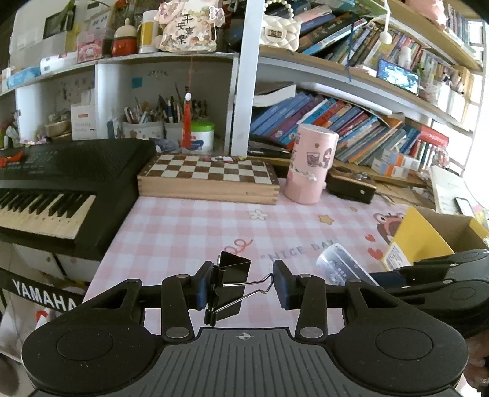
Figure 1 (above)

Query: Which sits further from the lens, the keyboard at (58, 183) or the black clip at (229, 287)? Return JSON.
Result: {"result": "keyboard"}
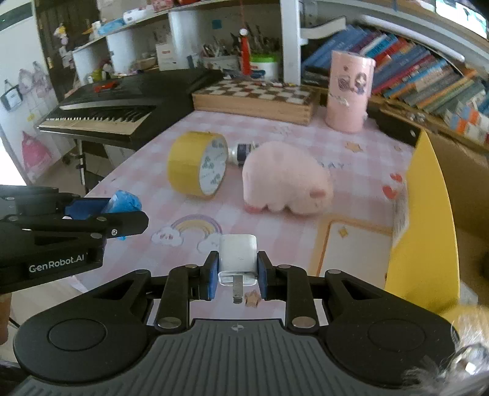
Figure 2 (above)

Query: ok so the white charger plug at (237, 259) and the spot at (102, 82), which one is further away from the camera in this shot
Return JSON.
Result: {"result": "spot at (102, 82)"}
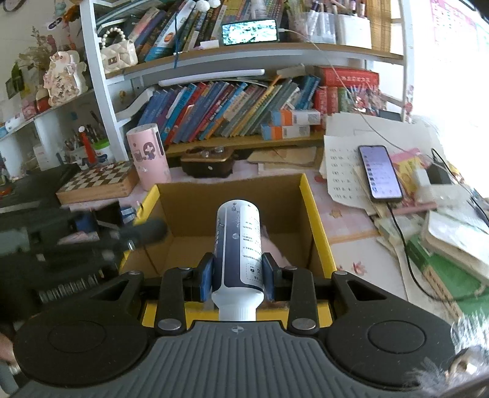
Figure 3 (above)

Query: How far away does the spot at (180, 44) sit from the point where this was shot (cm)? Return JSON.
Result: {"result_cm": 54.9}
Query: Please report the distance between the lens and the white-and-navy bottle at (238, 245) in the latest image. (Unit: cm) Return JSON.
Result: {"result_cm": 12.7}
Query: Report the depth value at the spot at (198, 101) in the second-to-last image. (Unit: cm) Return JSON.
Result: {"result_cm": 52.1}
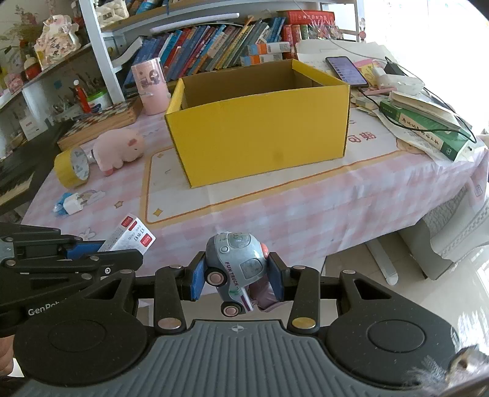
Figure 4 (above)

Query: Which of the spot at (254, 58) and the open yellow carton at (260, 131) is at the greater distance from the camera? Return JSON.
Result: {"result": "spot at (254, 58)"}
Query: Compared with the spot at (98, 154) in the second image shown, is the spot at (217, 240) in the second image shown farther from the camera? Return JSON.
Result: {"result": false}
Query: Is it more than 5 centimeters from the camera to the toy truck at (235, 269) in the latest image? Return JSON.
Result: {"result": true}
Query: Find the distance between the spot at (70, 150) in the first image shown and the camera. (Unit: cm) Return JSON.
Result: {"result_cm": 47.7}
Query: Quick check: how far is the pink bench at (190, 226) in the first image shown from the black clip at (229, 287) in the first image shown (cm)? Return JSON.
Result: {"result_cm": 27.2}
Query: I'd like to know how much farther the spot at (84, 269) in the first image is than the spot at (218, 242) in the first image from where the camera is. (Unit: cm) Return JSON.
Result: {"result_cm": 48.4}
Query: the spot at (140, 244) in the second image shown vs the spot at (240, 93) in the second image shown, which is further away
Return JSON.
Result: {"result": "spot at (240, 93) in the second image shown"}
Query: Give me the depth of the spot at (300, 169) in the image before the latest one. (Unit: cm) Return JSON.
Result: {"result_cm": 57.0}
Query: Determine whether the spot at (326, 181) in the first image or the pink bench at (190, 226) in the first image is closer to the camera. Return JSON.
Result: {"result": "pink bench at (190, 226) in the first image"}
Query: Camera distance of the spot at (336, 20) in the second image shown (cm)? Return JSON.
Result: {"result_cm": 38.4}
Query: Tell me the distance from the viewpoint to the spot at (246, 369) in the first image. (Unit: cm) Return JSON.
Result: {"result_cm": 4.7}
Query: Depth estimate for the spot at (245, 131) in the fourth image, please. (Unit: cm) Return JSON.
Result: {"result_cm": 27.6}
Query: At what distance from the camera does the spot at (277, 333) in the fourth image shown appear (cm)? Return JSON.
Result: {"result_cm": 5.3}
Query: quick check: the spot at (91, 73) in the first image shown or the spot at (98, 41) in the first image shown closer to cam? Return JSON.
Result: {"result": "spot at (98, 41) in the first image shown"}
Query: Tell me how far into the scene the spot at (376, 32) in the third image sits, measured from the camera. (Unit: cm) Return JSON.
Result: {"result_cm": 45.5}
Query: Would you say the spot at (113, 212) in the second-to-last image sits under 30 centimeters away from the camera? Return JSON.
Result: {"result": true}
